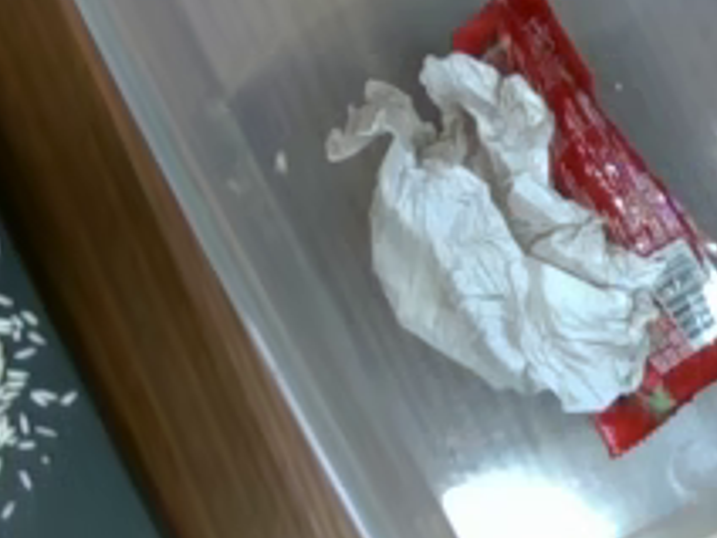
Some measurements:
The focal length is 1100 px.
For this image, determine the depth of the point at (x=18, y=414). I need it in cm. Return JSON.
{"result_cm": 35.8}
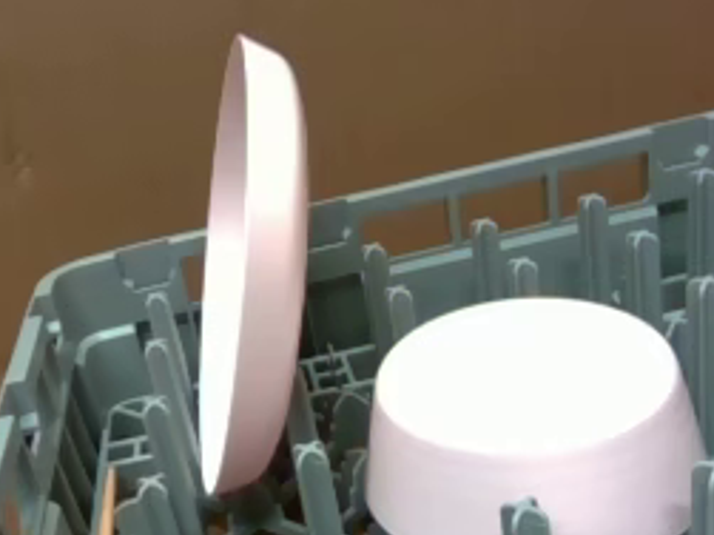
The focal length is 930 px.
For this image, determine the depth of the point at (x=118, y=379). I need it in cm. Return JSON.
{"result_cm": 48.9}
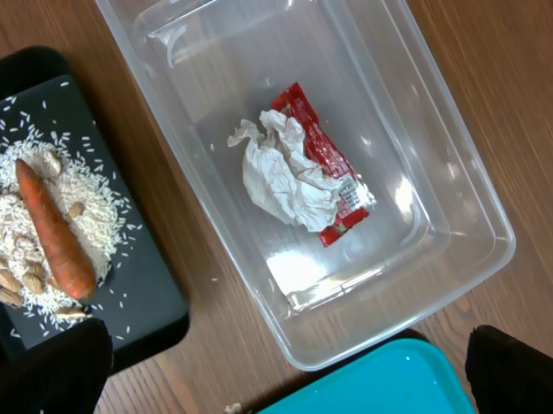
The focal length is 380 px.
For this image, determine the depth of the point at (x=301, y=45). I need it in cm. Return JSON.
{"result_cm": 35.1}
